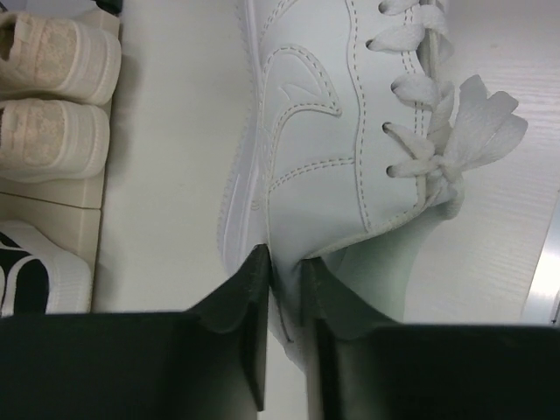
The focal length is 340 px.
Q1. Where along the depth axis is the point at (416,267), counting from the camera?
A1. 9.9 inches

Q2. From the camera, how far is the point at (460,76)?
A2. 9.4 inches

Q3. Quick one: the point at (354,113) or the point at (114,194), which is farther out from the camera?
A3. the point at (114,194)

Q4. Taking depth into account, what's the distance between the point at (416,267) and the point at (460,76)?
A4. 5.5 inches

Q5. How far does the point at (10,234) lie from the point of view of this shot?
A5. 15.5 inches

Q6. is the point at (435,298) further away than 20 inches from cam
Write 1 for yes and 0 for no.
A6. 0

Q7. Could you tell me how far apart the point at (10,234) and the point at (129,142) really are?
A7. 6.9 inches

